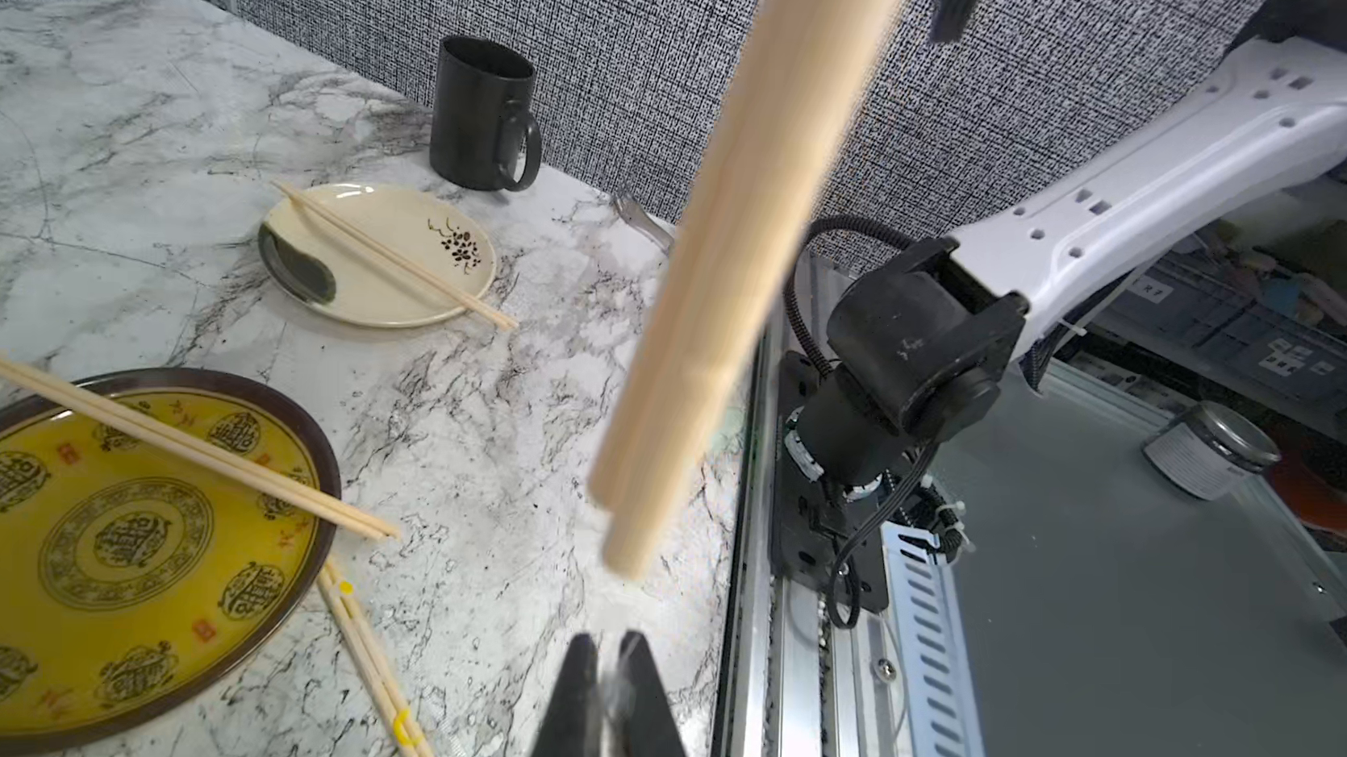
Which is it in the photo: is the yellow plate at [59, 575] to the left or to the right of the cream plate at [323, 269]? Left.
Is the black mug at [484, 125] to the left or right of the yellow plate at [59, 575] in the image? Right.
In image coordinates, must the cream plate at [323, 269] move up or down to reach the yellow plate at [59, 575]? Down.
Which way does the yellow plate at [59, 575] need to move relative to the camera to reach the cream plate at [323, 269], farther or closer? Farther.
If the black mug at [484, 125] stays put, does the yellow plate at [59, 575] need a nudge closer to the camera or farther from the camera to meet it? Farther.
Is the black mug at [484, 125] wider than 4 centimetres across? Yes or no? Yes.
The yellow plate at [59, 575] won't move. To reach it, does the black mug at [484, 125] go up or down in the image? Down.
